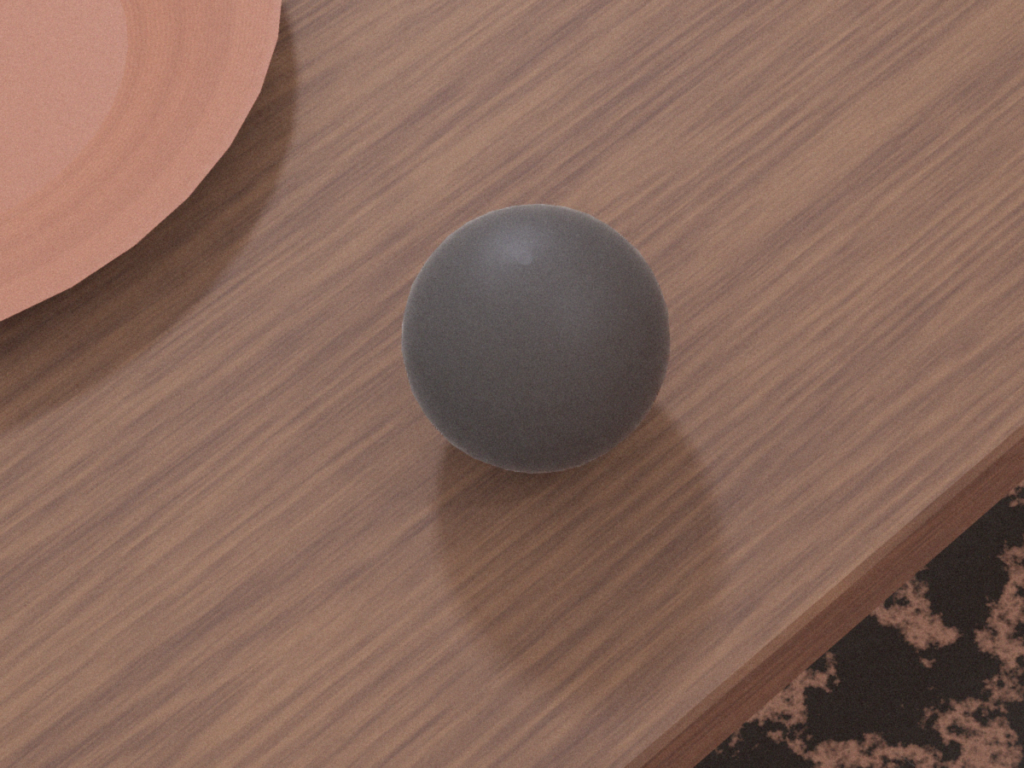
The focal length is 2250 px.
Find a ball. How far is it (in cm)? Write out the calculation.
Position in the image: (536, 338)
Opposite edges: (459, 227), (611, 448)
Size in pixels = sqrt((611 - 459)**2 + (448 - 227)**2) = 268 px
Real size ~ 6.5 cm
Depth = focal length * real size / size in pixels = 2250 * 6.5 / 268 = 54.6 cm
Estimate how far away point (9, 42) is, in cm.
66.7
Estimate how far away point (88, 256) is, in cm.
60.0
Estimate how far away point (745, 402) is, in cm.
58.2
